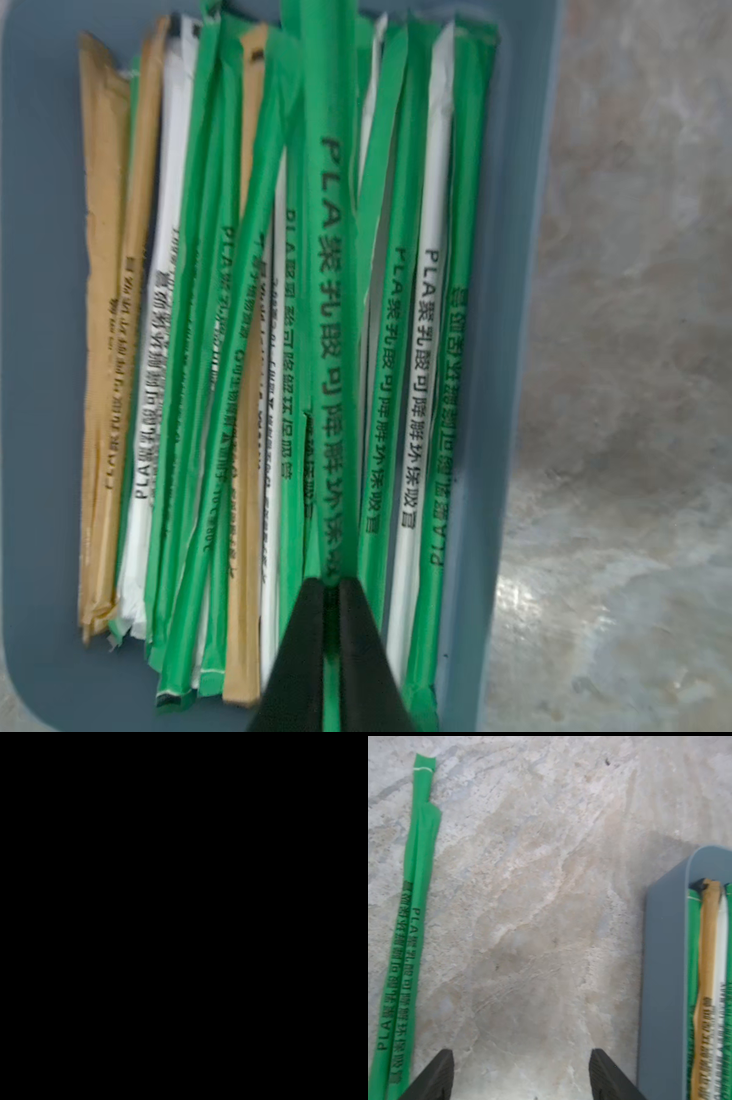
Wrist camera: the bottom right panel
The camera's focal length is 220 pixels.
Estimate the sideways and vertical offset of the loose green straw located at (406, 936) from the gripper's line of sight. No need to be exact.

68 millimetres to the left and 29 millimetres up

In gripper-forward terms, how far away is the loose green straw located at (406, 936) from the tips? No need to be exact.

approx. 50 millimetres

